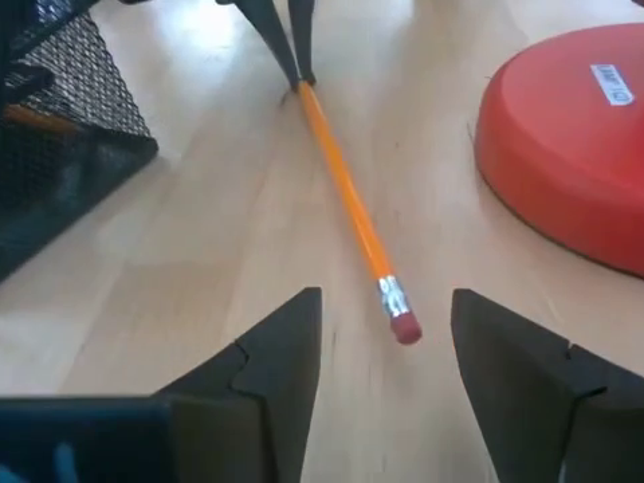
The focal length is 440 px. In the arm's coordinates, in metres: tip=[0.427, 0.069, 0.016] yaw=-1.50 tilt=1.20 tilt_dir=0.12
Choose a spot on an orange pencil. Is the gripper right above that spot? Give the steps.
Orange pencil: pixel (354, 213)
Spot straight below the gripper: (399, 370)
Error right in the picture ≈ -0.012 m
Error up in the picture ≈ 0.062 m
Picture right, in the arm's axes = (cos(yaw), sin(yaw)) = (cos(-1.50), sin(-1.50)) = (0.071, -0.997)
Picture up, in the arm's axes = (-sin(yaw), cos(yaw)) = (0.997, 0.071)
Move = error right × picture right + error up × picture up = -0.012 × (0.071, -0.997) + 0.062 × (0.997, 0.071) = (0.061, 0.016) m
New position = tip + move = (0.427, 0.069) + (0.061, 0.016) = (0.488, 0.085) m
Distance to move = √(0.061² + 0.016²) = 0.063 m
Lined up (within 0.02 m)? 0.063 ≥ 0.02, so no
